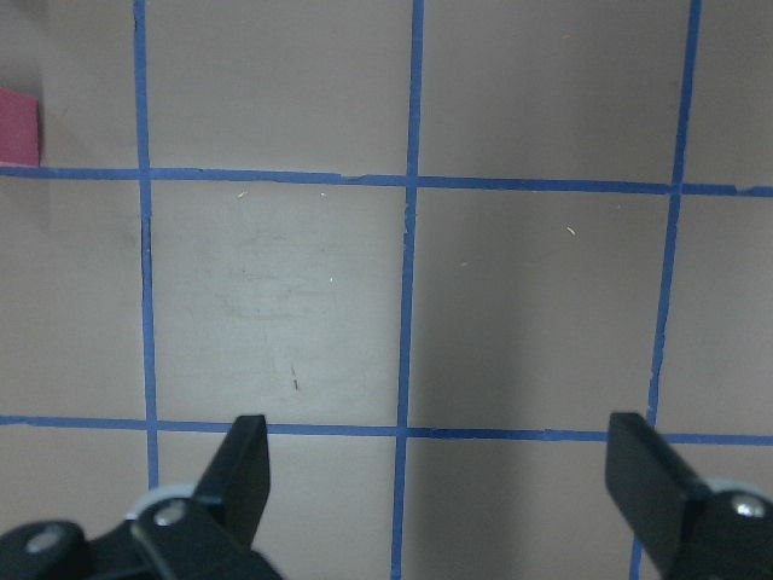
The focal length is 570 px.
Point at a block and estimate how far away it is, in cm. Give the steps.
Position in the image: (17, 108)
Edge pixels: (19, 93), (19, 164)
Size in the image = 164 − 93 = 71 px
Physical size ≈ 6.0 cm
Depth = focal length × physical size ÷ size in the image = 570 × 6.0 ÷ 71 = 48.2 cm
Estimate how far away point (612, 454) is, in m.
0.141
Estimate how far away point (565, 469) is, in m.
0.554
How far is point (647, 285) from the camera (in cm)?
52.6
